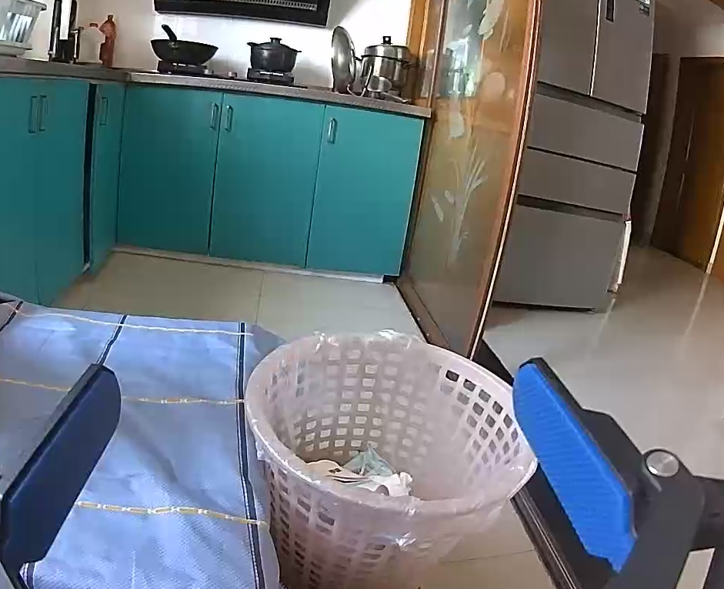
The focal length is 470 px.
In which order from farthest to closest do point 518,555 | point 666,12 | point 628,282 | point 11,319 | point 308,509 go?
point 666,12 > point 628,282 > point 518,555 > point 11,319 > point 308,509

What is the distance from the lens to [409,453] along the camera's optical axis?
56.2 cm

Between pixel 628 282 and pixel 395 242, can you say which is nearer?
pixel 395 242

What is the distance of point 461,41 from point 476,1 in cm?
18.4

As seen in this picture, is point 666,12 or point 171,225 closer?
point 171,225

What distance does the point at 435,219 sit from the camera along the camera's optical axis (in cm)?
174.6

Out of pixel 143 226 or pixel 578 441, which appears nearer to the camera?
pixel 578 441

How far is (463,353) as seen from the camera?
1398 mm

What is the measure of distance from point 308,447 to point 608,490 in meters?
0.482

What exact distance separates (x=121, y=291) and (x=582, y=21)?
85.07 inches

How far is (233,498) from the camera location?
1.116 feet

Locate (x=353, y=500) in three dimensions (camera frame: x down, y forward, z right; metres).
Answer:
(0.146, 0.312, -0.004)

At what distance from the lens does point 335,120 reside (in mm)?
1796

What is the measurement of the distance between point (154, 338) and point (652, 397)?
1653 millimetres

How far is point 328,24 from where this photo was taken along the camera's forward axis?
6.800 ft

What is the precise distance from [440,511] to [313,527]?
0.383 ft

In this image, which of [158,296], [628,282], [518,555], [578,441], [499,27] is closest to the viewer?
[578,441]

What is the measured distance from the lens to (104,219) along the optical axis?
1625 millimetres

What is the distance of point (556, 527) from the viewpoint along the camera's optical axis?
870 mm

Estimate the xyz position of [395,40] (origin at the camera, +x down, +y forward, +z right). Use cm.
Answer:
(-128.4, 216.4, 19.5)

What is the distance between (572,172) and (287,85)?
126.2 cm

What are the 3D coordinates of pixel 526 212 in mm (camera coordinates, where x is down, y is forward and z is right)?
(-331, 1897, 701)

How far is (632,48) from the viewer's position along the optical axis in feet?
5.522
